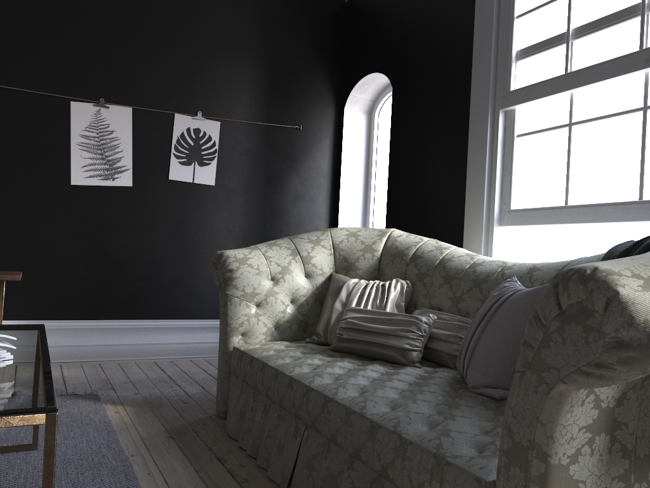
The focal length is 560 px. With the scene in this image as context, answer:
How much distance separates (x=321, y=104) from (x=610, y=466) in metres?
4.71

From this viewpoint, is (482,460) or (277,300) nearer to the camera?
(482,460)

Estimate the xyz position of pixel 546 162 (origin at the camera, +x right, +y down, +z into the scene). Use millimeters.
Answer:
(1279, -533, 3254)

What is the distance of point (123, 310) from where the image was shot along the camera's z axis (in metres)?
4.67

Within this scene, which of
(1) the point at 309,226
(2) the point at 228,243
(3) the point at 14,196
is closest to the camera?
(3) the point at 14,196

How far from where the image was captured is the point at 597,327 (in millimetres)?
1070

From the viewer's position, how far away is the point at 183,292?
4.90 metres

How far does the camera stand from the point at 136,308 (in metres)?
4.72

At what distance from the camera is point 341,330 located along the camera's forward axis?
2.85m

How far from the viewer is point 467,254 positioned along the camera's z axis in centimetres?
308

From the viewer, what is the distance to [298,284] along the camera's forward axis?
333 cm

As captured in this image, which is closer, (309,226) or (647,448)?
(647,448)

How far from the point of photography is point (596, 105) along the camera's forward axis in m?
2.98

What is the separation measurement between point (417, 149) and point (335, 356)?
219cm

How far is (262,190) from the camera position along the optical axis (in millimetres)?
5215

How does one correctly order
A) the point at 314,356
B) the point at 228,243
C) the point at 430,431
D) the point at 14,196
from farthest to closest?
the point at 228,243
the point at 14,196
the point at 314,356
the point at 430,431

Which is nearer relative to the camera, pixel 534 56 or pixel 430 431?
pixel 430 431

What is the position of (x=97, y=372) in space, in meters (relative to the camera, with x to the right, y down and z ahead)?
(-1.67, 0.86, 4.13)

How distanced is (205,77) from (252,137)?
2.15ft

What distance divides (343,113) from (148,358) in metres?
2.90

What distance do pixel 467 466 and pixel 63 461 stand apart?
1794 millimetres

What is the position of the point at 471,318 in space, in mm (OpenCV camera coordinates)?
(714, 306, 2746)

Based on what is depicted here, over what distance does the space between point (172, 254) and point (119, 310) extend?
2.09 ft
